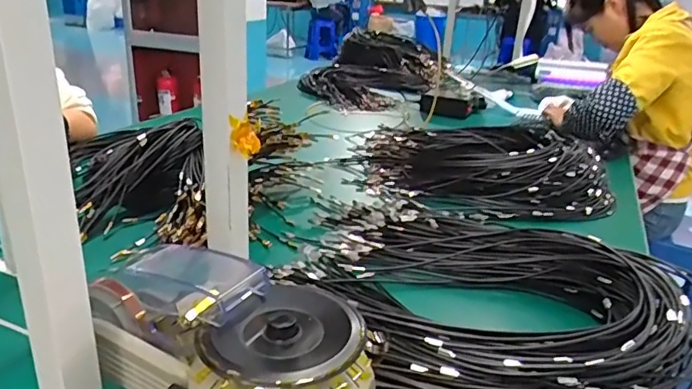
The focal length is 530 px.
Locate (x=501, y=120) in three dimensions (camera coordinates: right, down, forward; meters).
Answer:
(0.515, -0.247, 1.751)

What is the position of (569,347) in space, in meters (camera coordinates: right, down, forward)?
(0.217, 0.149, 0.512)

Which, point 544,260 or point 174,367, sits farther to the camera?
point 544,260

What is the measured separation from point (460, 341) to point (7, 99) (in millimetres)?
425

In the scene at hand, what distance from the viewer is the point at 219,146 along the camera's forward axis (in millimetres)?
491

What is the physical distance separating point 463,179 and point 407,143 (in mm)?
226

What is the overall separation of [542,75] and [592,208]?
144.7 cm

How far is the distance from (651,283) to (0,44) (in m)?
0.639

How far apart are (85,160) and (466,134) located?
85.5 cm

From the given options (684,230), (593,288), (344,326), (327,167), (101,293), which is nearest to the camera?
(344,326)

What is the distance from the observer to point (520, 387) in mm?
485

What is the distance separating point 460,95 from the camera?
1.812 metres

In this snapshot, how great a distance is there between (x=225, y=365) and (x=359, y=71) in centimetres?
200.6

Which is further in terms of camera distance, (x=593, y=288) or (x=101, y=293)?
(x=593, y=288)

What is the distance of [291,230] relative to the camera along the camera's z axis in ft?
2.836

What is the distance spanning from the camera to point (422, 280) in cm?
73.2

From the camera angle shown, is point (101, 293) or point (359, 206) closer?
point (101, 293)

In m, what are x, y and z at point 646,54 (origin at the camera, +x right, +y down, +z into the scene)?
(0.668, -0.312, 1.173)

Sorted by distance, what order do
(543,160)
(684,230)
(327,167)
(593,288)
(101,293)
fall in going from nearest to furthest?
(101,293) < (593,288) < (543,160) < (327,167) < (684,230)

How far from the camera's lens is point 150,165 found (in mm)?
924

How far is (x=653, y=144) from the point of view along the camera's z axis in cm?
143.9

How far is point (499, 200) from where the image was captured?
39.41 inches

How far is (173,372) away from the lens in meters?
0.397
